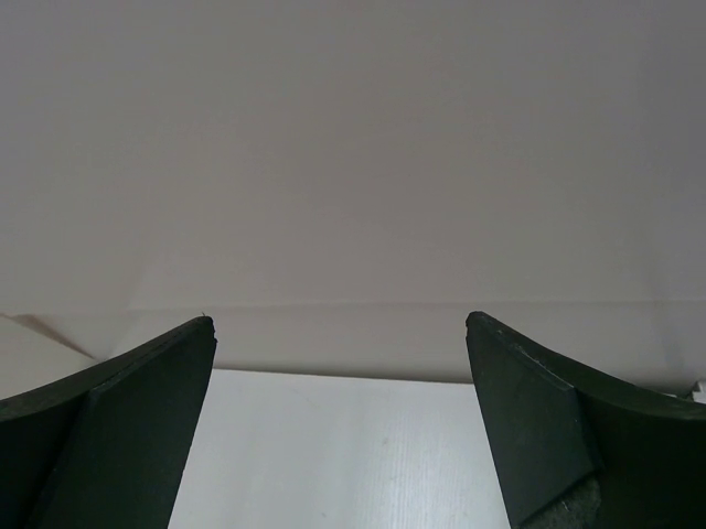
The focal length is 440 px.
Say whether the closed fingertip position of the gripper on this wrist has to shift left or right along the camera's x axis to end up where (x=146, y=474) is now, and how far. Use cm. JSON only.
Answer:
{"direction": "left", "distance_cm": 4.3}

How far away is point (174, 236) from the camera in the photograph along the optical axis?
326 millimetres

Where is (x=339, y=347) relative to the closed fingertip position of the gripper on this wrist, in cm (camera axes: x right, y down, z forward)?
(-1.1, 6.5, 30.8)

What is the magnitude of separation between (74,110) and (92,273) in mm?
216

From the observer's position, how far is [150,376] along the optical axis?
10.3cm

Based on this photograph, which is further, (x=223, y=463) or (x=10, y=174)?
(x=223, y=463)

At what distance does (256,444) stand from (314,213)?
1.053ft

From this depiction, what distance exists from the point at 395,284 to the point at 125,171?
20.0 centimetres

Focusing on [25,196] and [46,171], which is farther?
[25,196]

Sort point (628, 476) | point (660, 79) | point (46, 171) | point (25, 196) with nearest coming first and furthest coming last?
point (628, 476)
point (660, 79)
point (46, 171)
point (25, 196)

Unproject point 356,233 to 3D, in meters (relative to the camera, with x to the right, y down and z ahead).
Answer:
(0.001, -0.023, 0.289)

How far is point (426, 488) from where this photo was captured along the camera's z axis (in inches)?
15.91

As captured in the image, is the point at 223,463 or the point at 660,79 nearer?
the point at 660,79

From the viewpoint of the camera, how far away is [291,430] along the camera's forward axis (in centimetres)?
47.9

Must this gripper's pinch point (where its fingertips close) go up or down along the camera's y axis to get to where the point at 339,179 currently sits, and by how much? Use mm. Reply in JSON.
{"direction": "up", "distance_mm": 70}

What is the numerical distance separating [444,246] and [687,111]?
14.2cm

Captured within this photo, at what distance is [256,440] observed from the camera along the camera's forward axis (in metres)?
0.486

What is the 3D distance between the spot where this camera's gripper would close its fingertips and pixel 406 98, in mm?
113

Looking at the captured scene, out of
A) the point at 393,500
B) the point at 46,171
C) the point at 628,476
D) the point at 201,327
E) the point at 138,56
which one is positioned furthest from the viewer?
the point at 393,500

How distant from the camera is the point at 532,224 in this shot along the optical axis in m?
0.255

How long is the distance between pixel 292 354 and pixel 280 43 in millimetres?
369

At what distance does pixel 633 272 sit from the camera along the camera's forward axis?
278 millimetres

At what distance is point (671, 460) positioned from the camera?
0.052 meters

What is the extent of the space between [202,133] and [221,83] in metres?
0.039

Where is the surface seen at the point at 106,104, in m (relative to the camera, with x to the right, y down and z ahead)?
(-0.130, -0.085, 0.225)

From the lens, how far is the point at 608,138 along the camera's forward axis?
0.200 m

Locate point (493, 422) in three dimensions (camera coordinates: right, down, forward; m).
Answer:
(0.039, 0.043, 0.121)
